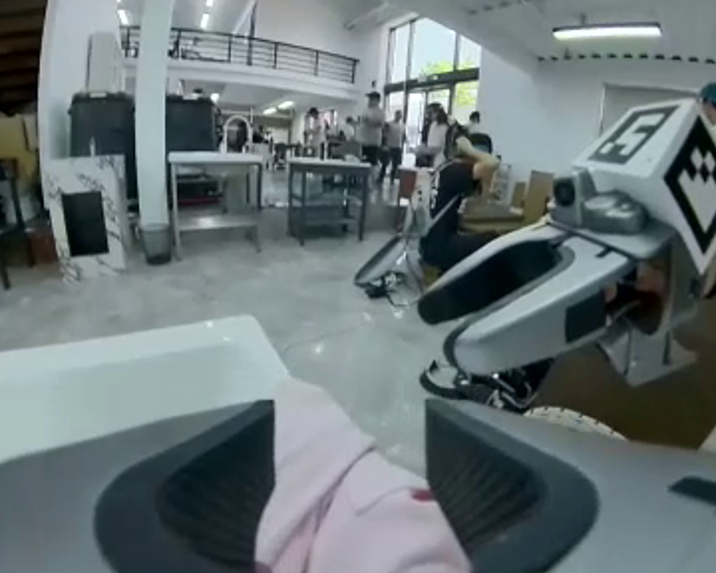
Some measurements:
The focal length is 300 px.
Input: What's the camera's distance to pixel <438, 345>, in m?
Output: Around 1.441 metres.
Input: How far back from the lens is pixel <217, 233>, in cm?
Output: Around 274.8 centimetres.
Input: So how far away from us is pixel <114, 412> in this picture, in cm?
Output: Around 34.0 centimetres.
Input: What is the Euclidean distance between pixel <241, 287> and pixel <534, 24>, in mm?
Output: Around 4347 millimetres.
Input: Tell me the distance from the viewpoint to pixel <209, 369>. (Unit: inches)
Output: Around 15.2 inches.
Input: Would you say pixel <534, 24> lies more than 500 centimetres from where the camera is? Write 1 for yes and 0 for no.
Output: 0
